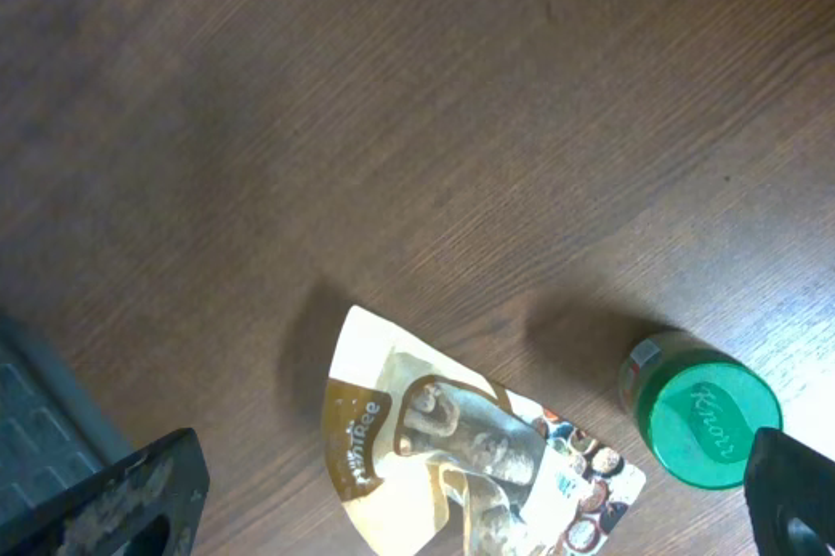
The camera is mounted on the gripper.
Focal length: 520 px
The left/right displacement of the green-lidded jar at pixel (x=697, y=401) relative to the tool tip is 0.106 m right.
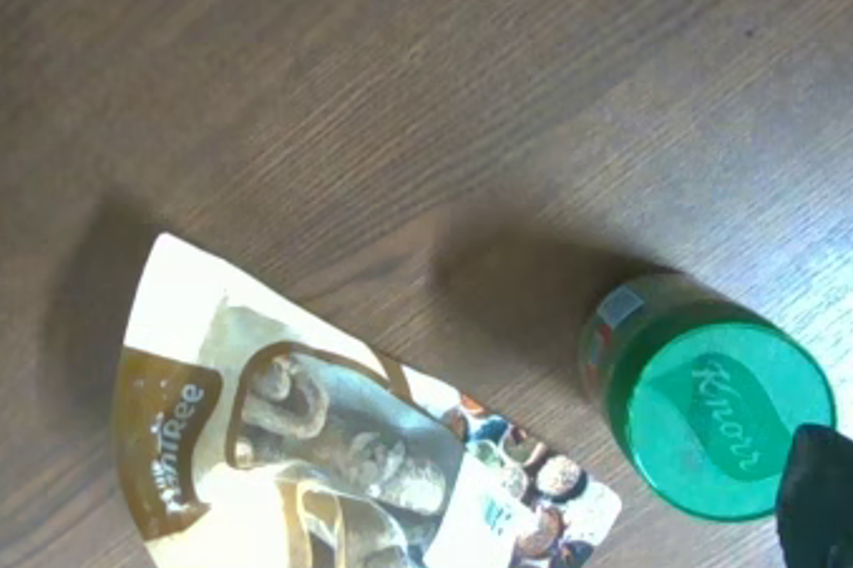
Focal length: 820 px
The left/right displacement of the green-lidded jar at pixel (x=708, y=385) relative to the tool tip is 0.107 m right.
